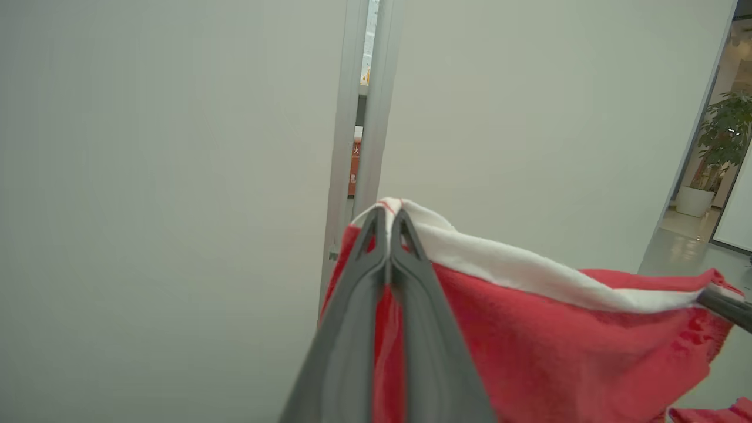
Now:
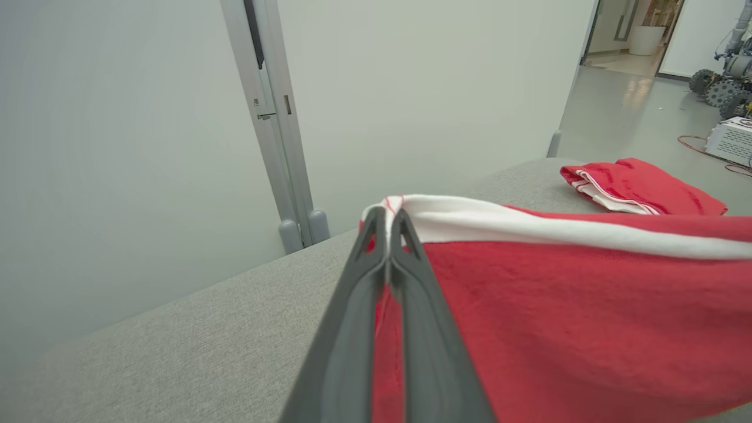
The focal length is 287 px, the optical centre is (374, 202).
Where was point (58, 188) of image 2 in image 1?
[99, 306]
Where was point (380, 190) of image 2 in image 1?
hidden
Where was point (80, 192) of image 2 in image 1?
[119, 313]
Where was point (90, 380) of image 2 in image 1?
out of view
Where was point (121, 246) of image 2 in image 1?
[135, 375]
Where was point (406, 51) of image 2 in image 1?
[487, 221]
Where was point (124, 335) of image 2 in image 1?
out of view
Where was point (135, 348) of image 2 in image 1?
out of view
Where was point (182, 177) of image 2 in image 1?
[228, 314]
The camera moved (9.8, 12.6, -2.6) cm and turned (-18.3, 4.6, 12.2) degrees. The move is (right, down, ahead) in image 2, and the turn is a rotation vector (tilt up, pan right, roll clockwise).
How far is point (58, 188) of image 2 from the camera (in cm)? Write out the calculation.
In image 1: (99, 306)
Lens distortion: too large to triangulate
Estimated depth ≈ 42.3 cm
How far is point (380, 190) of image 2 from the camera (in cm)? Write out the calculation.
In image 1: hidden, so can't triangulate
Estimated depth ≈ 73.9 cm
